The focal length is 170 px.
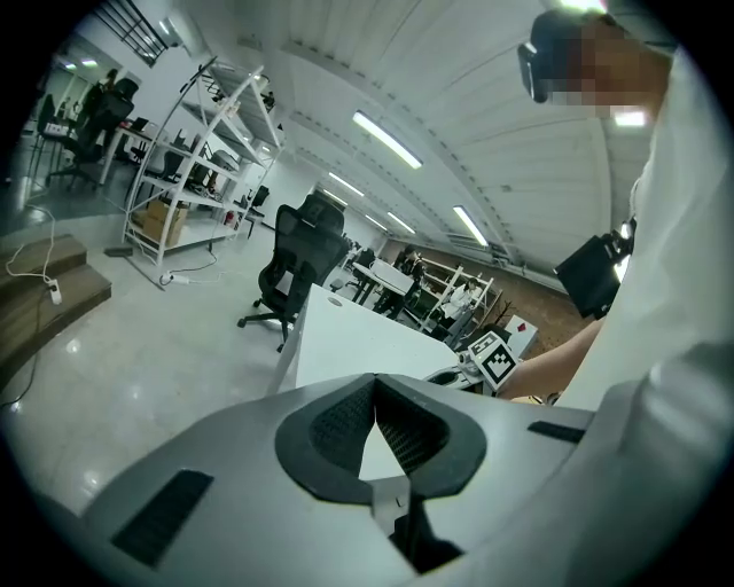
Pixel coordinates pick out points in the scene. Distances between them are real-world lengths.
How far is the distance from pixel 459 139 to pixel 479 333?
2471mm

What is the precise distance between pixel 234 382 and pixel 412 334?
3.490 ft

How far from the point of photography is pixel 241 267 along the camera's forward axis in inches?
81.20

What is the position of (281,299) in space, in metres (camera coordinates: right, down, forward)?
(-0.626, 0.061, 1.137)

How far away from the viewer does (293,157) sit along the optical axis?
13.635 ft

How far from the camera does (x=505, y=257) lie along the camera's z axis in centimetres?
348.1

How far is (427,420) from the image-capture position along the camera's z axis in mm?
63

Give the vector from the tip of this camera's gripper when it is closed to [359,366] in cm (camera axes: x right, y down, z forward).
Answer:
(-3.1, 10.1, 22.7)

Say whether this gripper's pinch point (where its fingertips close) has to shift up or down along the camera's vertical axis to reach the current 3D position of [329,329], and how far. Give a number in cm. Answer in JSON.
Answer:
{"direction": "down", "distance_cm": 4.0}

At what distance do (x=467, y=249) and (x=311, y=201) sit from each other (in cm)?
449.2

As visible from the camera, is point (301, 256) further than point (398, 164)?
No

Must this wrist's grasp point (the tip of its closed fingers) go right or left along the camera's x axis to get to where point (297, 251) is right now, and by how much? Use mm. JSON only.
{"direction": "left", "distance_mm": 462}

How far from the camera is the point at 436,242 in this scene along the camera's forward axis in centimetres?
508.1

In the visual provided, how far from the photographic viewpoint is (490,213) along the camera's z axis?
260.7 centimetres

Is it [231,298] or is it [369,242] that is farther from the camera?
[369,242]

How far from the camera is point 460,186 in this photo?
7.780 ft

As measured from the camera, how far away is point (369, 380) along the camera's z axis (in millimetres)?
98

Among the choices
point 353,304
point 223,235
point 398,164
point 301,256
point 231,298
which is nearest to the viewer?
point 353,304

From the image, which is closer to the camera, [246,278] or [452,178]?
[246,278]

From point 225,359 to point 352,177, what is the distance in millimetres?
5212

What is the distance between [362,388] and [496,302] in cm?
438.2

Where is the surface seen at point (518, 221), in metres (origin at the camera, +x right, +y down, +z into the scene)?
(2.575, -1.208, 2.351)

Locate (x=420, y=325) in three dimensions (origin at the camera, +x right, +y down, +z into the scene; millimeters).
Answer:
(1303, 894, 4414)

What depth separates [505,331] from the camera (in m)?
1.589

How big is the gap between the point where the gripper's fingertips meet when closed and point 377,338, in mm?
415

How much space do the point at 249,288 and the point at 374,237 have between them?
4166 millimetres

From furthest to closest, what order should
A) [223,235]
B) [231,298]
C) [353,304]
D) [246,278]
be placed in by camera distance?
[223,235] → [246,278] → [231,298] → [353,304]
